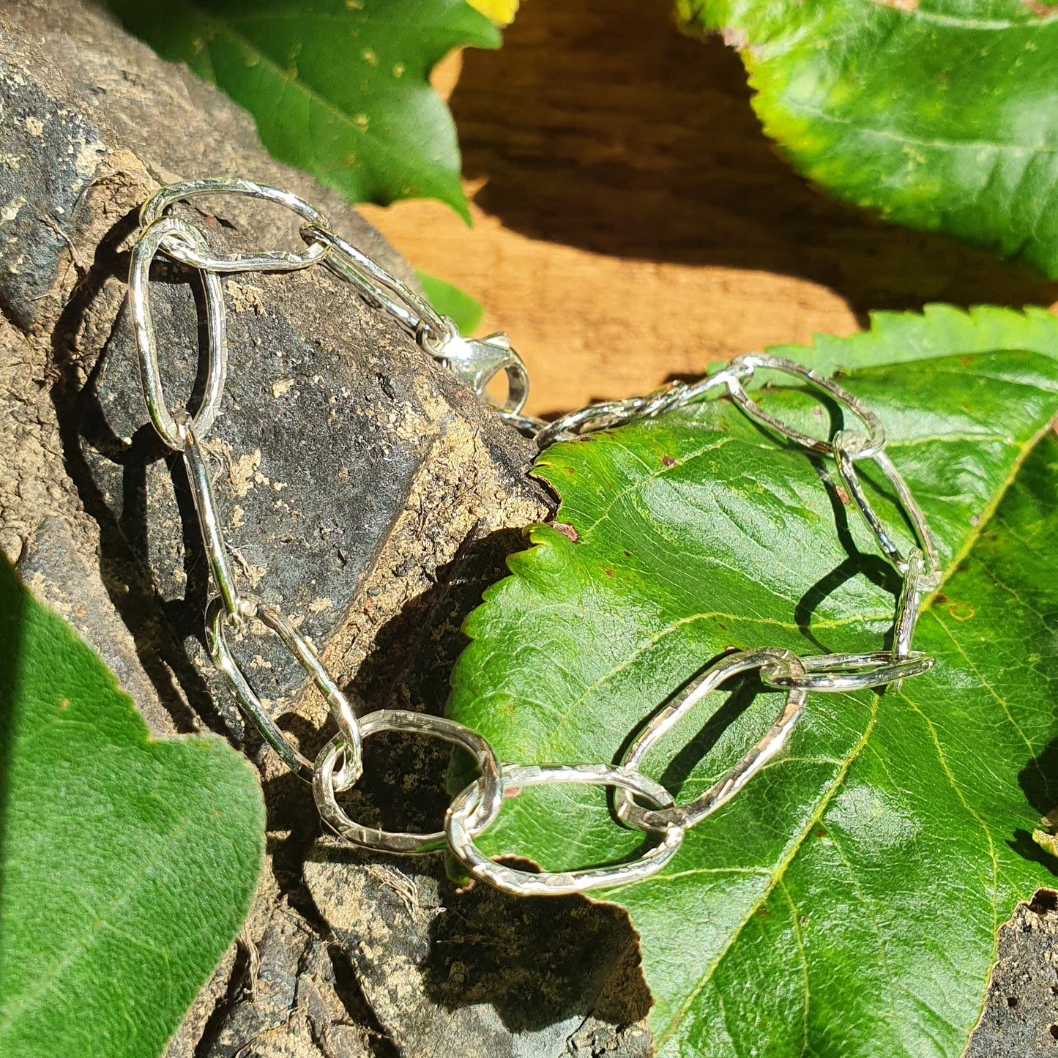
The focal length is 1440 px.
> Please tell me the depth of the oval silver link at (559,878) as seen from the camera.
11 cm
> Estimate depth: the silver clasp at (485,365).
14 cm
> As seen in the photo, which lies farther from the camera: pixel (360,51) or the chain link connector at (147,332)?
Pixel (360,51)
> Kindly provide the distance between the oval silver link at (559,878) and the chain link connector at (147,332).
5 cm
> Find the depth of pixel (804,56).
17 cm
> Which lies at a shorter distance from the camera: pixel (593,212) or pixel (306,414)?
Pixel (306,414)
